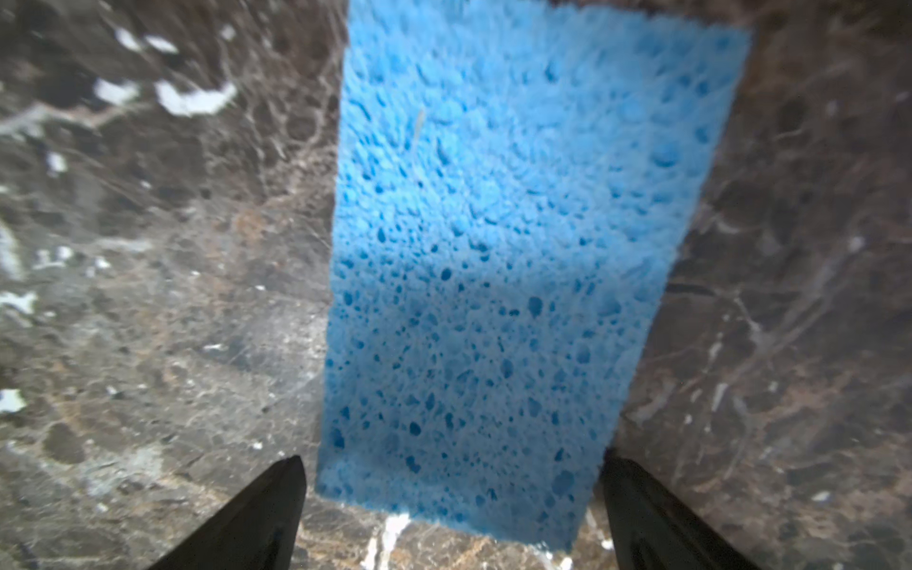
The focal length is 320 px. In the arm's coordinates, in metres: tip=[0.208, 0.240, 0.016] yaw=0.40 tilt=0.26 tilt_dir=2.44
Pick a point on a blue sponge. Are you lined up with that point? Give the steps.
Blue sponge: at (530, 129)
Going straight down, the gripper lands at: (448, 477)
Error right in the image ≈ 0.018 m
Error up in the image ≈ 0.086 m
Image right, in the arm's axes = (cos(yaw), sin(yaw)) = (cos(0.40), sin(0.40)) = (0.921, 0.389)
Image up, in the arm's axes = (-sin(yaw), cos(yaw)) = (-0.389, 0.921)
Move = error right · image right + error up · image up = 0.018 · (0.921, 0.389) + 0.086 · (-0.389, 0.921) = (-0.017, 0.086) m
Goal = tip + move = (0.208, 0.240) + (-0.017, 0.086) = (0.191, 0.326) m
Distance to move = √((-0.017)² + 0.086²) = 0.088 m
Lined up (within 0.02 m)? 0.088 ≥ 0.02, so no
